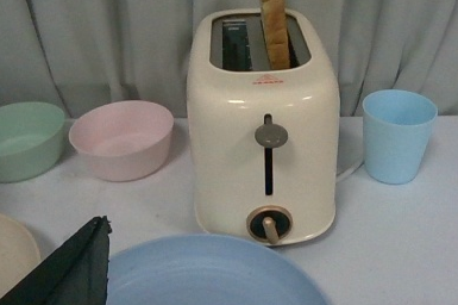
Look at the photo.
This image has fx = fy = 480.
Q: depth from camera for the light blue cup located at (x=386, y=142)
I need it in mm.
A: approx. 481 millimeters
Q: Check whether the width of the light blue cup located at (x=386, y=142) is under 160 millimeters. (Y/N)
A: Y
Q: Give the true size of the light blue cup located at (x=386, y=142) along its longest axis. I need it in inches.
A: approx. 4 inches
